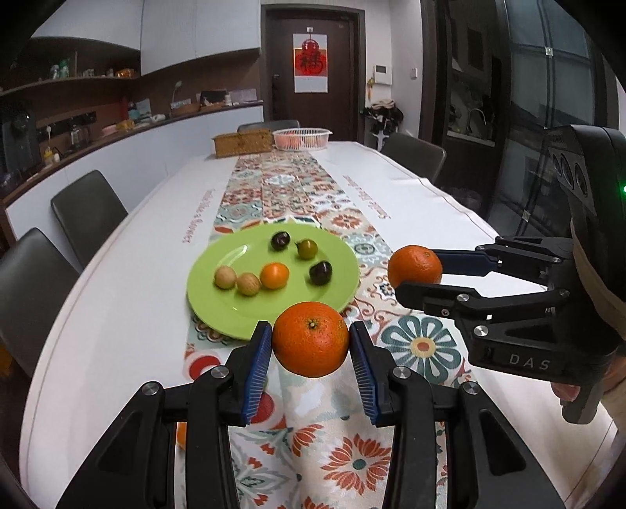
<question>What distance separates the spot at pixel <368, 222> from the camera, in inches?</question>
<answer>17.3</answer>
<question>Please tell me the depth of the spot at pixel <253, 84> as seen from the camera. I need it in inches.</question>
<answer>65.3</answer>
<question>Depth to the spot at pixel <512, 195>, please. I need it in inches.</question>
<answer>40.2</answer>
<question>i need the depth for the spot at pixel <321, 91>
I need it in inches.</question>
<answer>77.0</answer>
<question>Between the spot at pixel <317, 472> and the spot at pixel <331, 89>, which is at greater depth?</question>
<answer>spot at pixel <331, 89></answer>
<question>camera to the spot at pixel <454, 244> distance pls
I need it in inches.</question>
<answer>15.1</answer>
<question>How far does the spot at pixel <368, 222> sit from the spot at pixel <454, 244>, in inches?</question>
<answer>6.7</answer>
